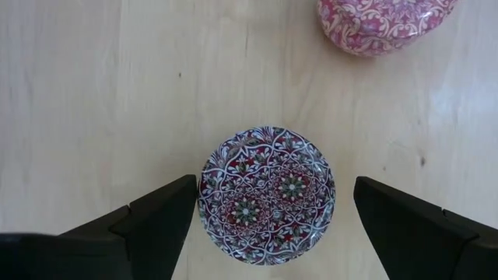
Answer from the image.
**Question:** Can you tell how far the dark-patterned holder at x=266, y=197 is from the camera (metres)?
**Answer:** 0.106 metres

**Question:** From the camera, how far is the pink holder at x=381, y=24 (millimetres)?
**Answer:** 115 millimetres

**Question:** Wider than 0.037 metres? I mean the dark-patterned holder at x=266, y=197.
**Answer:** yes

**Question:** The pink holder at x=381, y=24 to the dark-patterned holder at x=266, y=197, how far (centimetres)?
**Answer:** 9.5 centimetres

